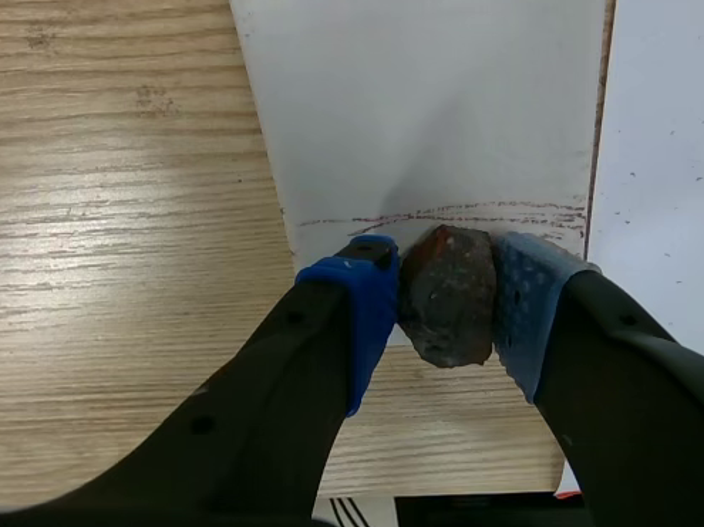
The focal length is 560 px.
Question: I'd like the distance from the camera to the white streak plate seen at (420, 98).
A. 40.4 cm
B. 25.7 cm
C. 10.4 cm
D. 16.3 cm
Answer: C

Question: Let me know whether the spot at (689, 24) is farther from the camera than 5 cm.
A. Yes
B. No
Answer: A

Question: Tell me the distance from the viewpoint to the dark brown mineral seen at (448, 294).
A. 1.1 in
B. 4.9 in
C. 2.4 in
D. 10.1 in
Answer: B

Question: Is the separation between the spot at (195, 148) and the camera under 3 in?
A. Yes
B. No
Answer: B

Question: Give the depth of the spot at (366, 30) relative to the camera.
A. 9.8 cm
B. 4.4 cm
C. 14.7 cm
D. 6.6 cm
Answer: A

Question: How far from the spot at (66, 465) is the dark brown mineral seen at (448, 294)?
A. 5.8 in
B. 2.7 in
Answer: A

